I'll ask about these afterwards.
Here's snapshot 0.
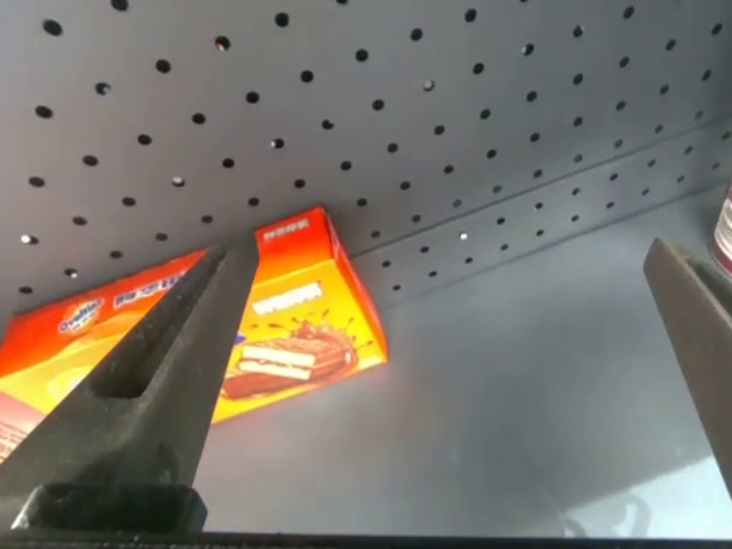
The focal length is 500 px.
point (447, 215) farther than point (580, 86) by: 4.3 centimeters
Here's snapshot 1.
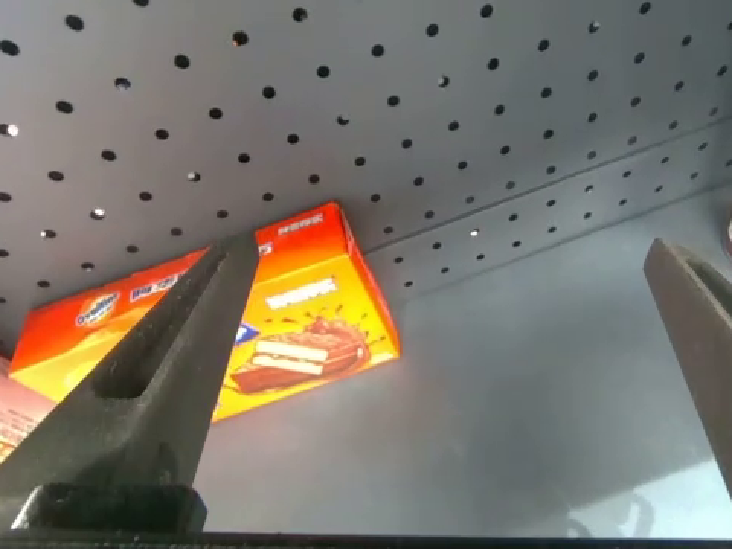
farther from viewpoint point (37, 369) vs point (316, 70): point (37, 369)
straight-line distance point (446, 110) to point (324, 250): 9.0 centimeters
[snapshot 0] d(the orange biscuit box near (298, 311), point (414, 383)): 8.7 centimeters
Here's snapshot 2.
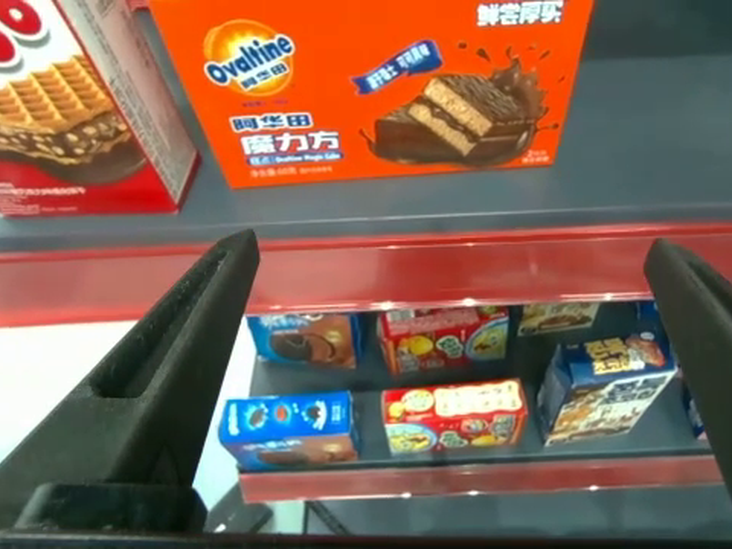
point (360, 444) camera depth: 57.2 centimeters
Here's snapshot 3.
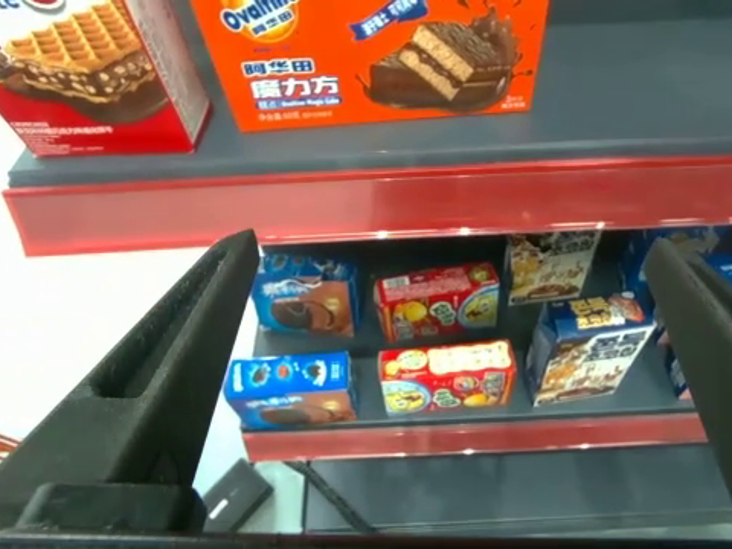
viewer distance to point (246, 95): 28.4 centimeters
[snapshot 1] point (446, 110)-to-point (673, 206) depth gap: 7.8 centimeters
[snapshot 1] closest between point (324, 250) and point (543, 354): point (324, 250)
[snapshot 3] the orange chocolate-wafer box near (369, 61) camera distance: 26.7 centimeters
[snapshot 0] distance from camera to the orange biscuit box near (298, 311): 25.6 centimeters
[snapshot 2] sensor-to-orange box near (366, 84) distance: 22.3 centimeters
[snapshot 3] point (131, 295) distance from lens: 142.6 centimeters
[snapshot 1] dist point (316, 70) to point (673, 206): 25.3 centimeters
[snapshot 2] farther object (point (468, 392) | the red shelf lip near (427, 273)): point (468, 392)
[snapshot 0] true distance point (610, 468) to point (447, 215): 15.9 centimeters
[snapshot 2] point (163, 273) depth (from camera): 25.9 centimeters
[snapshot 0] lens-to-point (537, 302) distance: 30.4 centimeters
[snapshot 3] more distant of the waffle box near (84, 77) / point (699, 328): the waffle box near (84, 77)
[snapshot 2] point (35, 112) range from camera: 22.0 centimeters
